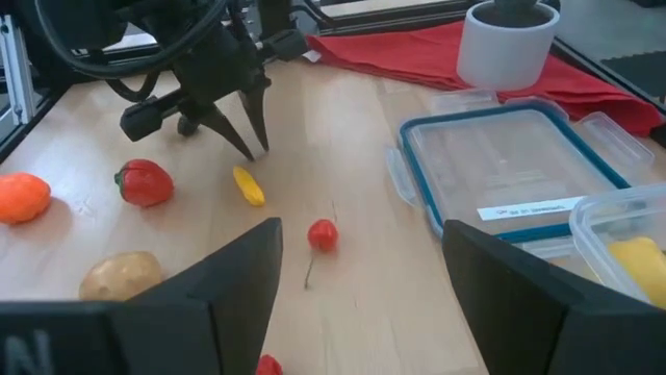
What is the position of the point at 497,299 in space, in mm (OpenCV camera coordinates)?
(38, 26, 78)

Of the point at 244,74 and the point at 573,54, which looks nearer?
the point at 244,74

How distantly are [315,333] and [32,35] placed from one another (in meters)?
0.60

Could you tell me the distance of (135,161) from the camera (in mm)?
320

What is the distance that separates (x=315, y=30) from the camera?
1.807ft

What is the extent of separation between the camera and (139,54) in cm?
56.9

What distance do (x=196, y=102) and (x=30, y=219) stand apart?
212 mm

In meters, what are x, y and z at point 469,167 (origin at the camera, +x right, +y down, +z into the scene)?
(0.131, -0.018, 0.319)

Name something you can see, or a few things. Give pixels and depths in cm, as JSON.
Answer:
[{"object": "flat blue-rimmed lid", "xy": [500, 172], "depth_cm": 31.1}]

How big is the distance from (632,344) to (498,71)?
406 millimetres

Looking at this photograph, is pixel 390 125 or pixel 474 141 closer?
pixel 474 141

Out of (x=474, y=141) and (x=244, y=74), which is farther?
(x=474, y=141)

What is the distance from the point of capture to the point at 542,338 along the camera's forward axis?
64mm

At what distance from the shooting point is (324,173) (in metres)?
0.34

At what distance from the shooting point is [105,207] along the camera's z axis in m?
0.34

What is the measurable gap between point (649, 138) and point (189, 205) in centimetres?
45.5

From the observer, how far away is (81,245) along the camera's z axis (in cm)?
30.7

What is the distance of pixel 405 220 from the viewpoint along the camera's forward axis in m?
0.29
